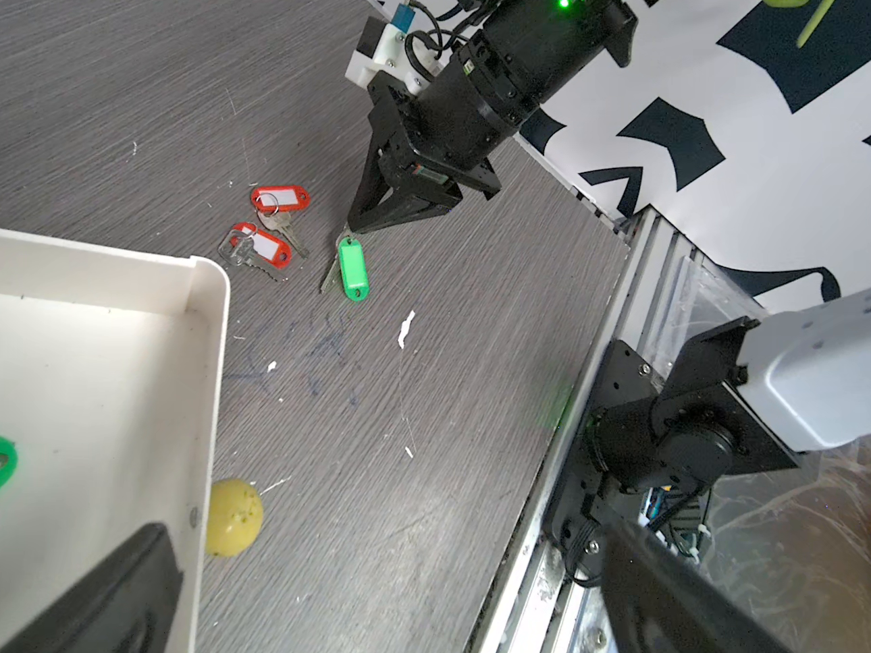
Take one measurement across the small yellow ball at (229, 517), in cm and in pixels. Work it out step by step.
True size ≈ 2.2 cm
Edge pixels: (208, 516), (263, 520)
Size in the image = √((263 - 208)² + (520 - 516)²) = 55 px
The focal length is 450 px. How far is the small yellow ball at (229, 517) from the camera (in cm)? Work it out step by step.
Depth = focal length × true size / size in the image = 450 × 2.2 / 55 = 18.0 cm
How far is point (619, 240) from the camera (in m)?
0.54
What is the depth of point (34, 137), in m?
0.32
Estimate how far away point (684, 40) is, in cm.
45.6
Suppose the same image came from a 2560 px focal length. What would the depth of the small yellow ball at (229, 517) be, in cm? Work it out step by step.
Depth = focal length × true size / size in the image = 2560 × 2.2 / 55 = 102.4 cm
